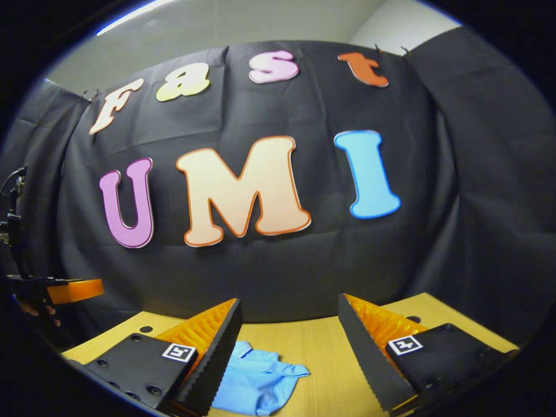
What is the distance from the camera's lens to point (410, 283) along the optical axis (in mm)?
512

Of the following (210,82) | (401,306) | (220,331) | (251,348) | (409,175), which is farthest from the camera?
(210,82)

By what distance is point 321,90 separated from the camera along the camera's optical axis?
60.2cm

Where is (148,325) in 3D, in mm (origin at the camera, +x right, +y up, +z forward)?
(-458, -451, 452)

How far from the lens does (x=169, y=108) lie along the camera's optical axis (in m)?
0.557

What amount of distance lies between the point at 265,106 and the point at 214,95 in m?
0.204

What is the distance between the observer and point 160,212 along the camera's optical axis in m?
0.512

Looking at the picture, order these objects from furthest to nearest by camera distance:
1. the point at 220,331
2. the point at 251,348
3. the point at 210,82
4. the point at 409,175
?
the point at 210,82 → the point at 409,175 → the point at 251,348 → the point at 220,331

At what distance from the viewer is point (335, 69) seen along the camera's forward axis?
628 mm

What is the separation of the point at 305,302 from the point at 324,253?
0.176 m

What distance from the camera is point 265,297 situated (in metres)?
0.511

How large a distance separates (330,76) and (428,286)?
3.297ft

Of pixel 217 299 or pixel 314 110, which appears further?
pixel 314 110

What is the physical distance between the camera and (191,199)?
0.512 metres

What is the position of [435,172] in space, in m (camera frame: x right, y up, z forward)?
(0.570, 0.157, 0.537)

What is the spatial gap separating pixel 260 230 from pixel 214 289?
0.816 feet

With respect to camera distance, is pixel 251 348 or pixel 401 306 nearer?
pixel 251 348

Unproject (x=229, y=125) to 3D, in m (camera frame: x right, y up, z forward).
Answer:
(-0.159, 0.303, 0.570)

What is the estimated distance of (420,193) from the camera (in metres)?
0.522

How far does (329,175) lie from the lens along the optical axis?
539mm

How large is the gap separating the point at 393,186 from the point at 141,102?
3.244 feet

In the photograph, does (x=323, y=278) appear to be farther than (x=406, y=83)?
No

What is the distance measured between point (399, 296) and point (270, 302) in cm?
43.3
